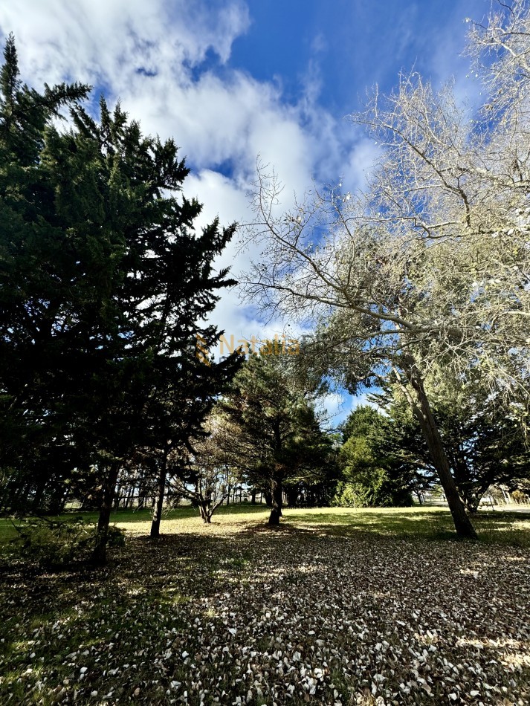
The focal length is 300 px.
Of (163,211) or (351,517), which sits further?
(351,517)

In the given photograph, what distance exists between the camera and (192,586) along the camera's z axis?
6387mm

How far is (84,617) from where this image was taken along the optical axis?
4883 mm

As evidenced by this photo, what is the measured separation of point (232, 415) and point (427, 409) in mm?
9127

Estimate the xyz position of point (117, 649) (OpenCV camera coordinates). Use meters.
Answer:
(-2.01, 4.04, 4.03)

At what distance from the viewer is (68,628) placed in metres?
4.55

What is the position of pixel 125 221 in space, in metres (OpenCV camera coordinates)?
(-3.52, -3.32, 7.48)

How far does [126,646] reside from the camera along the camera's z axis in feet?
13.5

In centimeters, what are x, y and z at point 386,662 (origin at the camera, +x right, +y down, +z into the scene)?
(150, 384, 366)

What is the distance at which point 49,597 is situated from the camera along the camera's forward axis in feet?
19.0

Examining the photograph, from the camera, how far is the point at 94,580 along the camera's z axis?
22.4 feet

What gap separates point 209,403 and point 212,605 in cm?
482

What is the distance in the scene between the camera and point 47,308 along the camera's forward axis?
5887mm

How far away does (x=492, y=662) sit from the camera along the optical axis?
11.9 feet

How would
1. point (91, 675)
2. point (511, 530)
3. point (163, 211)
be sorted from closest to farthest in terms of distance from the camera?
point (91, 675)
point (163, 211)
point (511, 530)

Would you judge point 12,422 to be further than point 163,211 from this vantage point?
No

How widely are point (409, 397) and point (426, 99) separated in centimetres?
989

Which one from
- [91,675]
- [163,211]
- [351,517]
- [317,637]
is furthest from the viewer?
[351,517]

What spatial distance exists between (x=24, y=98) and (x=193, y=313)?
617cm

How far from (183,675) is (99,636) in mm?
1672

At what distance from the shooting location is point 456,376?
258 inches

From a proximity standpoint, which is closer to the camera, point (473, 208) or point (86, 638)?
point (86, 638)

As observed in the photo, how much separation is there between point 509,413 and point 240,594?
1340 centimetres
